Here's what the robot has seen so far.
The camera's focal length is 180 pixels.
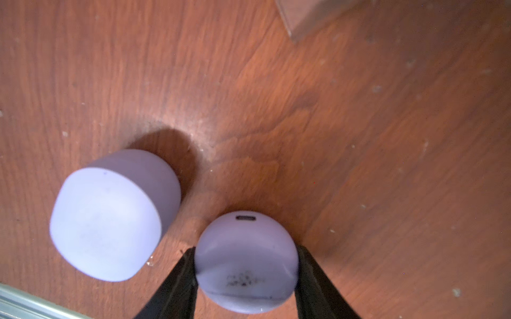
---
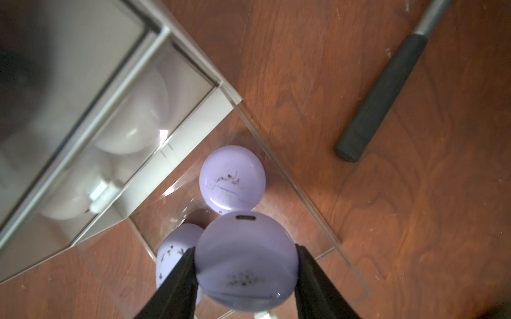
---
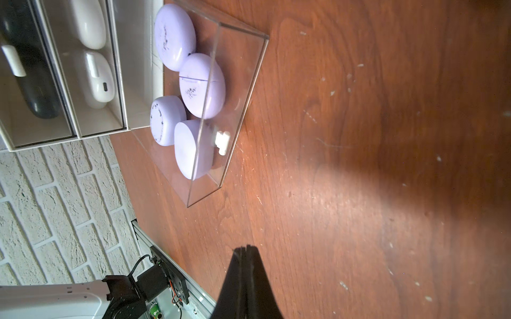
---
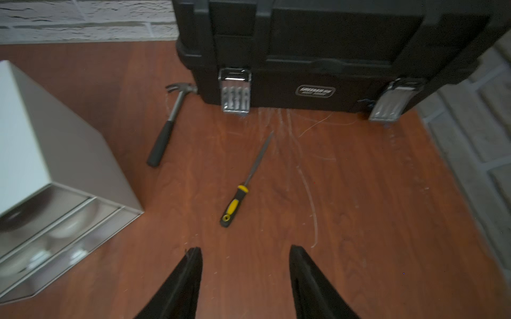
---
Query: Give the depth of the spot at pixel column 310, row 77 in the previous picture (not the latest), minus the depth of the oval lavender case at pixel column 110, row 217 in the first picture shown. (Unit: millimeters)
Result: 40mm
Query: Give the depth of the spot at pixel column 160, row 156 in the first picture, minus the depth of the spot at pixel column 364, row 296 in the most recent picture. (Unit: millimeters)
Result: -155mm
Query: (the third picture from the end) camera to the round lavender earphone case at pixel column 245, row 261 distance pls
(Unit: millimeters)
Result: 71mm
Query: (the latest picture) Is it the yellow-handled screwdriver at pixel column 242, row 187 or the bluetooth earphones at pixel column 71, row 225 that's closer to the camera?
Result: the bluetooth earphones
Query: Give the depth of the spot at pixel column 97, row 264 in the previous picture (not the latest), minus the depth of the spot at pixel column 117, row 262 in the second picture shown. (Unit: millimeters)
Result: 427mm
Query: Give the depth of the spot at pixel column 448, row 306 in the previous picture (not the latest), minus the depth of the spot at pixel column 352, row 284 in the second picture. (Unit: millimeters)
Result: -50mm
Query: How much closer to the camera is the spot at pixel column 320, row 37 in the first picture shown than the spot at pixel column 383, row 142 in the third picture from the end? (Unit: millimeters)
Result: 68mm
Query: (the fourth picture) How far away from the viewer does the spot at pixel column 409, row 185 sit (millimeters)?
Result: 305mm
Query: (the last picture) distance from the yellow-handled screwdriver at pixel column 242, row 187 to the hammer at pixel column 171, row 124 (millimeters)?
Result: 169mm
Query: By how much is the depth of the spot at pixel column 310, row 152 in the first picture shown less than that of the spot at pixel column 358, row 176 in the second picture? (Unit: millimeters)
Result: 58mm
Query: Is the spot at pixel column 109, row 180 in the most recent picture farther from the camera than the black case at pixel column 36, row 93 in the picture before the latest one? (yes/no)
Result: yes
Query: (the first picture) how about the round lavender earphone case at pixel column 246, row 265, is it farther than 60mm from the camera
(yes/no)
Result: yes
